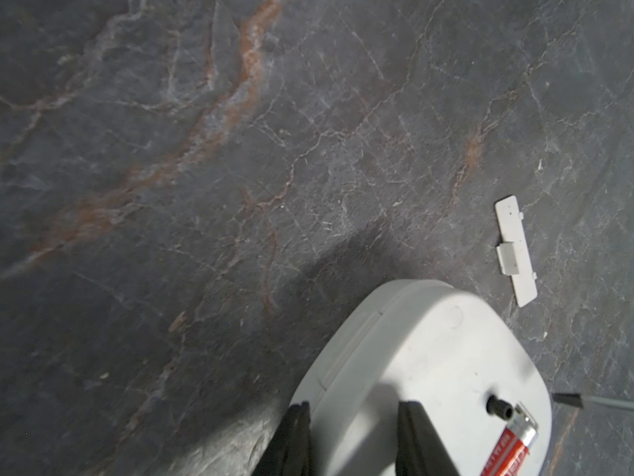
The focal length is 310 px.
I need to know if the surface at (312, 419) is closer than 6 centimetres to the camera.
no
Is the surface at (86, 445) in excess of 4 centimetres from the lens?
yes
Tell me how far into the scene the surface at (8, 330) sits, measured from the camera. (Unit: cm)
Along the camera's viewing axis, the surface at (8, 330) is 9.5 centimetres out.
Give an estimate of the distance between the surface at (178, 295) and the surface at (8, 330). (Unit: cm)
The 3D distance between the surface at (178, 295) and the surface at (8, 330) comes to 4.2 centimetres.
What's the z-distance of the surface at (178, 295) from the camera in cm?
The surface at (178, 295) lies at roughly 10.9 centimetres from the camera.
